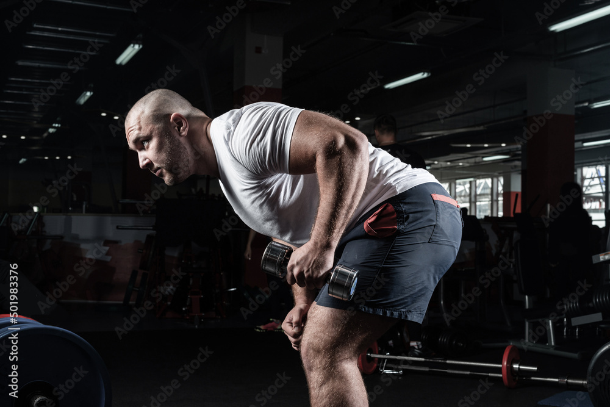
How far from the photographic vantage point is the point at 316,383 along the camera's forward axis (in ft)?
4.29

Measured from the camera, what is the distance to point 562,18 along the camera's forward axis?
5.72 metres

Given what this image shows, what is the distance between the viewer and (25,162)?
51.2 feet

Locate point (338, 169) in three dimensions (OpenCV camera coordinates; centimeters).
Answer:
(7, -7, 114)

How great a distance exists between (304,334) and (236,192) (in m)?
0.41

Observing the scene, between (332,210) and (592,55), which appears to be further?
(592,55)

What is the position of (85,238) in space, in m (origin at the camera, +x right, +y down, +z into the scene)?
(-2.38, 0.38, 5.78)

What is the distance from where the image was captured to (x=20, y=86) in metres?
10.2

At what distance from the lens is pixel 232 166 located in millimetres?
1291

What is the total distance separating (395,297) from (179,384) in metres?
1.85

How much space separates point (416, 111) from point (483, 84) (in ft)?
9.55

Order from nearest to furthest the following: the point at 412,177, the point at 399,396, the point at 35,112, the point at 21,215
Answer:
the point at 412,177 < the point at 399,396 < the point at 21,215 < the point at 35,112

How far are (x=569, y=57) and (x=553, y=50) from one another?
330mm

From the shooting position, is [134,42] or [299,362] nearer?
[299,362]

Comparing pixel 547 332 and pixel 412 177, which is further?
pixel 547 332

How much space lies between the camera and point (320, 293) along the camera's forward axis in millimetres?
1388

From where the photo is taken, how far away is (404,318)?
1316mm

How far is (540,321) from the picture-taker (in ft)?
13.3

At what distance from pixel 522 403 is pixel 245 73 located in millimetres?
4482

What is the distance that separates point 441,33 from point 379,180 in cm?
471

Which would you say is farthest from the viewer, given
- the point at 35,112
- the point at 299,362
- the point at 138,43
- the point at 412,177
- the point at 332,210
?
the point at 35,112

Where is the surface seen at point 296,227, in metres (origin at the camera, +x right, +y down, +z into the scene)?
(-0.02, 0.06, 1.45)

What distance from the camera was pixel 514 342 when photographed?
365cm
